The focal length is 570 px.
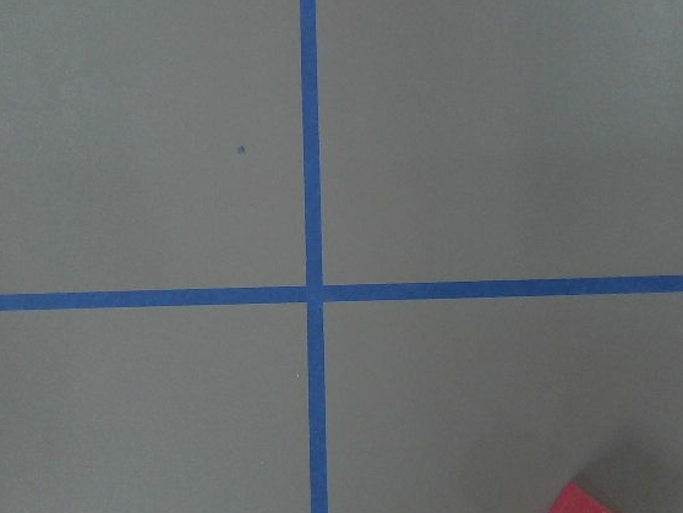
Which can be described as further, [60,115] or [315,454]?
[60,115]

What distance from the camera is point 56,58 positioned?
0.368 m

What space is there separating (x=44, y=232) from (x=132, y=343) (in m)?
0.092

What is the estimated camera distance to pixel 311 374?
34.6cm

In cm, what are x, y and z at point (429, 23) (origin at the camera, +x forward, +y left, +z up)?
(35.9, -5.5, 14.7)

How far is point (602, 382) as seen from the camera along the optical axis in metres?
0.338

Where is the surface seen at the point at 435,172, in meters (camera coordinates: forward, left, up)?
(0.352, -0.058, 0.052)

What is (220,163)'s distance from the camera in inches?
14.10

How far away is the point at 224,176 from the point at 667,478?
12.64 inches

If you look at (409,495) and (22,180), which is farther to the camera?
(22,180)

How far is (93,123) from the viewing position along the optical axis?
0.364 meters

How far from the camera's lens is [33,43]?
370 millimetres

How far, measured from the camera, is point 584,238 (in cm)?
34.5

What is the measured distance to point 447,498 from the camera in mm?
337

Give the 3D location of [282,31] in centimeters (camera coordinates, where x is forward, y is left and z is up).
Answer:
(36.3, 3.8, 14.4)

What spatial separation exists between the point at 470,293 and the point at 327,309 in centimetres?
8.8

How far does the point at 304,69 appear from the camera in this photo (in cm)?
36.0

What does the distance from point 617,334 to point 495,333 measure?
7.2cm

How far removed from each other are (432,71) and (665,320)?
20.6 centimetres

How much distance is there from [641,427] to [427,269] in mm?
156
